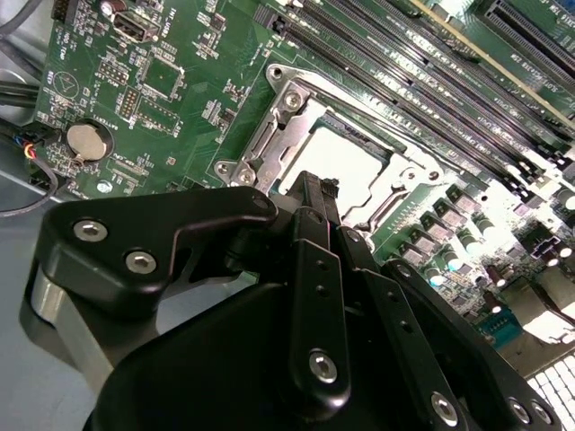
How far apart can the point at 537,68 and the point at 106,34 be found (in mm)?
192

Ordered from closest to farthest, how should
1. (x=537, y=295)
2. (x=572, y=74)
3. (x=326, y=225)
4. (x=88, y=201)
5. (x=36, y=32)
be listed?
(x=88, y=201) → (x=326, y=225) → (x=572, y=74) → (x=36, y=32) → (x=537, y=295)

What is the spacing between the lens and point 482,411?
0.259 ft

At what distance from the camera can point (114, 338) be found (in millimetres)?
66

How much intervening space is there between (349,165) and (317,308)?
11.1cm

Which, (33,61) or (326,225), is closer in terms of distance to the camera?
(326,225)

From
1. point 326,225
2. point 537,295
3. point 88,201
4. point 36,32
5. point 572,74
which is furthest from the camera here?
point 537,295

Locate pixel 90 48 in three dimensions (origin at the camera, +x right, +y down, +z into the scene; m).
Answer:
(-0.090, -0.076, 0.162)

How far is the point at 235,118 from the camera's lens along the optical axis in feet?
0.571

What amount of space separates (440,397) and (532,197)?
0.138 m

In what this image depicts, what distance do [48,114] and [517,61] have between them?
224 millimetres

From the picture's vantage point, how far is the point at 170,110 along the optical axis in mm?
174

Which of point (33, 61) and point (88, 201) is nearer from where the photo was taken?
point (88, 201)

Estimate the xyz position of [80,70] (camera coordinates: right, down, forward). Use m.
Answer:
(-0.098, -0.068, 0.167)

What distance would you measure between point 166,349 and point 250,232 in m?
0.047

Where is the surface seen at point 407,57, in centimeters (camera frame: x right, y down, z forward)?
(5.2, -6.7, 15.3)

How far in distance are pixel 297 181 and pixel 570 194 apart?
0.461 ft

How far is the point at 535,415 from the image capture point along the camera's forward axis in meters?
0.077

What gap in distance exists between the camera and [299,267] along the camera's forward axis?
0.088m

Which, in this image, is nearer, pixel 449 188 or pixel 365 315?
pixel 365 315

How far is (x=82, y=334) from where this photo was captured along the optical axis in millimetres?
67

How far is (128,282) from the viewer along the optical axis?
6.6 centimetres

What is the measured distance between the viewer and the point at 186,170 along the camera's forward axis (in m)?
0.191
